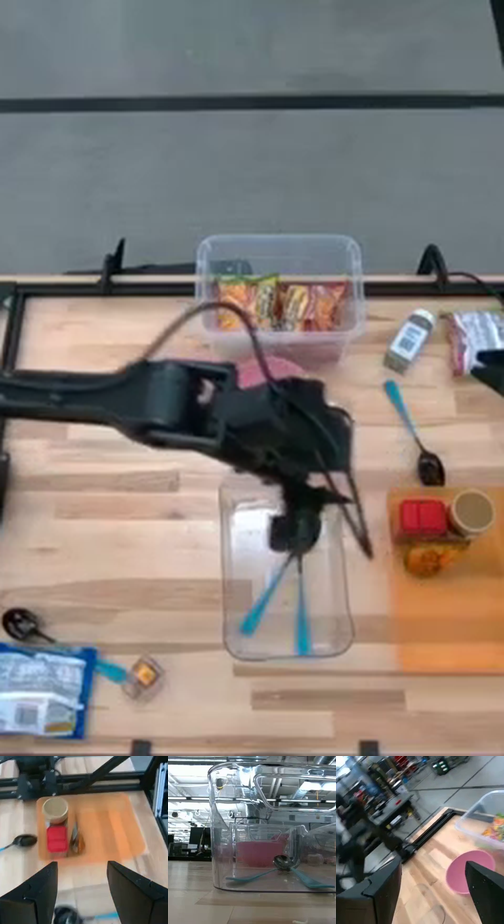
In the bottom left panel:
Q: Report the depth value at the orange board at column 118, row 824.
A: 485 mm
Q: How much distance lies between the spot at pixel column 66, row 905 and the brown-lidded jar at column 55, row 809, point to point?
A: 226 mm
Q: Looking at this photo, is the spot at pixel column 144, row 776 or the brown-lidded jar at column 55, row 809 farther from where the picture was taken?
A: the spot at pixel column 144, row 776
